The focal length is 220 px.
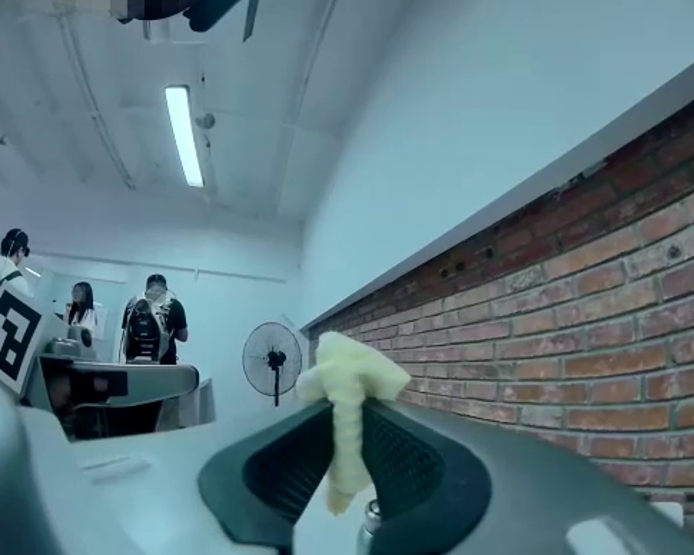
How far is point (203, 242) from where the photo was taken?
2875 mm

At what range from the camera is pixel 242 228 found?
124.78 inches

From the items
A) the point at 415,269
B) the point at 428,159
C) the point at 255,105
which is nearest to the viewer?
the point at 428,159

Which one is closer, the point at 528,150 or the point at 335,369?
the point at 335,369

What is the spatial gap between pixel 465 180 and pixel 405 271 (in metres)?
0.46

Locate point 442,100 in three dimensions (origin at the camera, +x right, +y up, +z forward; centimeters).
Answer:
(36.5, 68.4, 67.4)

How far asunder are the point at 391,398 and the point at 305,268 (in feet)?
9.09

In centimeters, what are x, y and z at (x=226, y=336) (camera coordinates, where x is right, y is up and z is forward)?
(-160.5, -77.8, 261.9)

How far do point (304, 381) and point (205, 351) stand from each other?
10.207 ft

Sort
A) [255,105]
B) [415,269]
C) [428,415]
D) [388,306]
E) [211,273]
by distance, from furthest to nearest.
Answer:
[211,273] > [255,105] > [388,306] > [415,269] > [428,415]

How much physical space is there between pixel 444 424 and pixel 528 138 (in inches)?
25.11

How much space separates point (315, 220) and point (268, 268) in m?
1.09

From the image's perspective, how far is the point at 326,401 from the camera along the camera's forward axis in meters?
0.09

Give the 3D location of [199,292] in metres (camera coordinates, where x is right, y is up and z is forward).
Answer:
(-2.027, -0.187, 2.657)

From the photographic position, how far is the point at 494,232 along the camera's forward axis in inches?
24.25

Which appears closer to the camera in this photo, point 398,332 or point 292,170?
point 398,332

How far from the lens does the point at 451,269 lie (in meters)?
0.78

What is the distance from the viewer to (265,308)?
2.94 meters

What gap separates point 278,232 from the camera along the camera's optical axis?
11.060ft

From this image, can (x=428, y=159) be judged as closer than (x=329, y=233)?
Yes

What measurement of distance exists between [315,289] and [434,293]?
1.46m

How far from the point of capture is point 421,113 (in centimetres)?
80.6

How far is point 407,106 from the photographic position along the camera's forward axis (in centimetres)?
91.6
